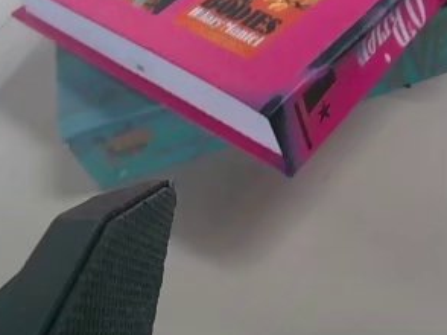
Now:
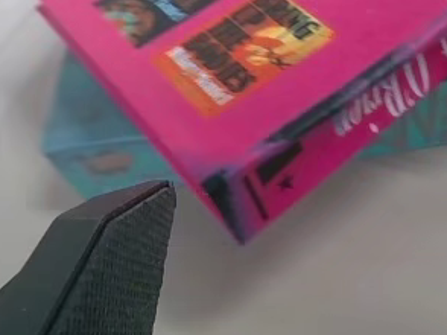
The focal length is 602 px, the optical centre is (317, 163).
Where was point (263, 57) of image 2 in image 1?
moved
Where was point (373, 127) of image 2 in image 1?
moved
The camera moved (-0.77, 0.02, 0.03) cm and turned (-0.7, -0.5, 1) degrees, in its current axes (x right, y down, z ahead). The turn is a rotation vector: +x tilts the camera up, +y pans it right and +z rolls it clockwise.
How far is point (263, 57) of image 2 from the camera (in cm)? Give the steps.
Match in image 1: it moved, so can't triangulate
Estimated depth ≈ 15.4 cm
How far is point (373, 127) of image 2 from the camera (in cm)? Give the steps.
Match in image 1: it moved, so can't triangulate
Estimated depth ≈ 15.4 cm
